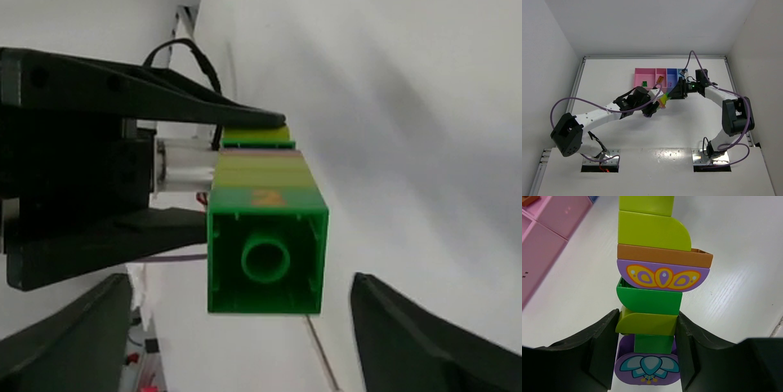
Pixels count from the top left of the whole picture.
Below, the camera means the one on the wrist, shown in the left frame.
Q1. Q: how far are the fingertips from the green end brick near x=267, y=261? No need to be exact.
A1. 0.02 m.

